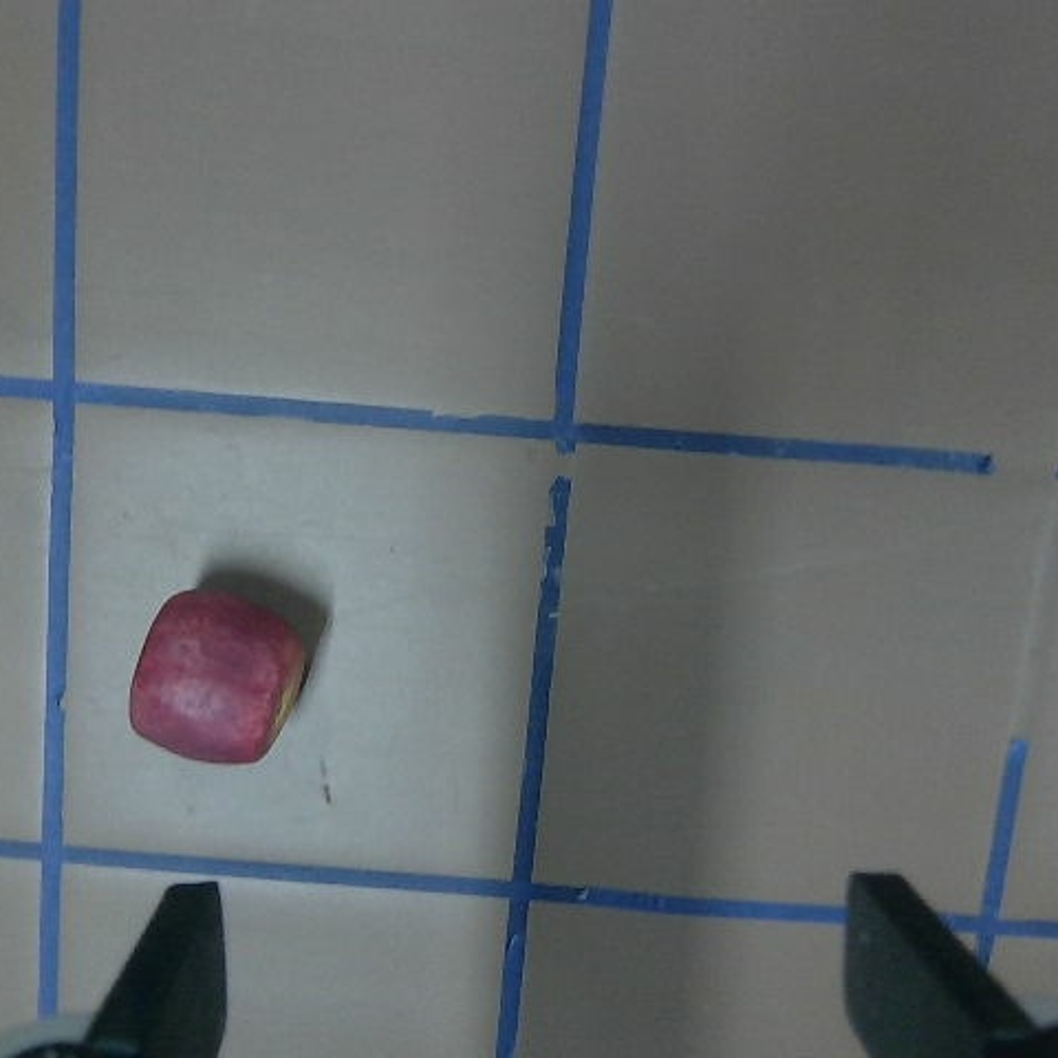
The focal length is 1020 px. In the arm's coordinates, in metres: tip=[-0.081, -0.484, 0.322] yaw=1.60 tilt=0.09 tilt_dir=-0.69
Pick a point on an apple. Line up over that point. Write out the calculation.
Apple: at (219, 671)
Where the gripper would land: (519, 529)
Offset right in the image ≈ -0.130 m
Offset up in the image ≈ -0.049 m
Image right, in the arm's axes = (cos(yaw), sin(yaw)) = (cos(1.60), sin(1.60)) = (-0.029, 1.000)
Image up, in the arm's axes = (-sin(yaw), cos(yaw)) = (-1.000, -0.029)
Move = offset right × image right + offset up × image up = -0.130 × (-0.029, 1.000) + (-0.049) × (-1.000, -0.029) = (0.053, -0.129) m
Goal = tip + move = (-0.081, -0.484) + (0.053, -0.129) = (-0.028, -0.613) m
Length of the move = √(0.053² + (-0.129)²) = 0.139 m
Lined up to begin with (within 0.02 m)? 0.139 ≥ 0.02, so no
